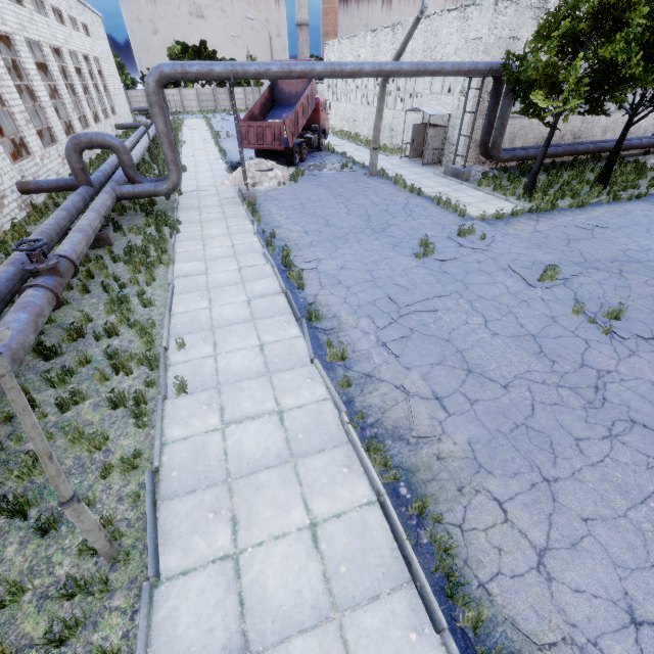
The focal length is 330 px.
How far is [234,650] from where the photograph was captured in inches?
135

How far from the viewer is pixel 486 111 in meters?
18.4

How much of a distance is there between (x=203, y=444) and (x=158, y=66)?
45.7 feet

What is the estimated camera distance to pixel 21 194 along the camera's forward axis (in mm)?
15055

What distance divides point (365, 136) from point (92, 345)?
31748 millimetres

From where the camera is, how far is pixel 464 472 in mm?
4992

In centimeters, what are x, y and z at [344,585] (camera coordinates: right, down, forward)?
(21, 308, 390)

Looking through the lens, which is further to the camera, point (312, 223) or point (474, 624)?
point (312, 223)

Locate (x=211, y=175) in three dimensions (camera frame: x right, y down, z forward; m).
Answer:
(-7.39, -9.67, 20.84)

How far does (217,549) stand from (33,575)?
2208 mm

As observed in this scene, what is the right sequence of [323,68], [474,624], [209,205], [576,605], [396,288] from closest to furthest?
[474,624], [576,605], [396,288], [323,68], [209,205]

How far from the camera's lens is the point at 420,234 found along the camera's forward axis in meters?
12.6

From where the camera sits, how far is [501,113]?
1755 cm

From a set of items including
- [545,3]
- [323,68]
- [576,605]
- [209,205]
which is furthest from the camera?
[545,3]

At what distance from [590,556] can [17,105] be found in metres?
26.5

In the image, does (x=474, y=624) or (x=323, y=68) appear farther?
(x=323, y=68)

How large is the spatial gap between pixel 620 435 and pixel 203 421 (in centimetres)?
710

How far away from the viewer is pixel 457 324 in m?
7.98

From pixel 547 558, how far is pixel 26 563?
6544 millimetres

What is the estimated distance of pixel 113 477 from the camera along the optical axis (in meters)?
5.00

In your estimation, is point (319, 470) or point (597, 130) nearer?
point (319, 470)

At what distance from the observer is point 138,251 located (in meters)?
10.4

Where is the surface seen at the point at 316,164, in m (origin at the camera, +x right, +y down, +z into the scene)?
(-0.75, -11.46, 23.00)
